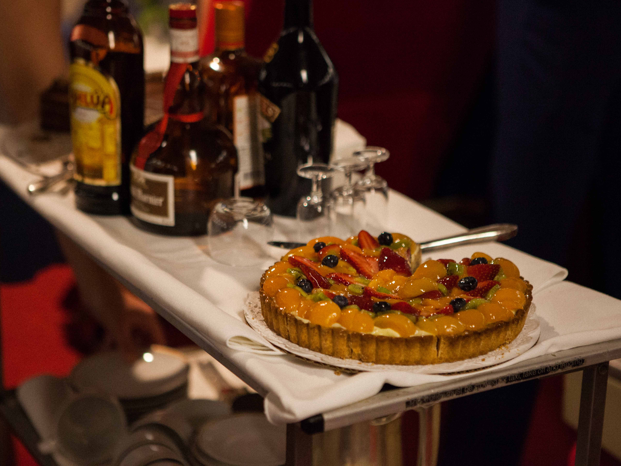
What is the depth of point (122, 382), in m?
1.423
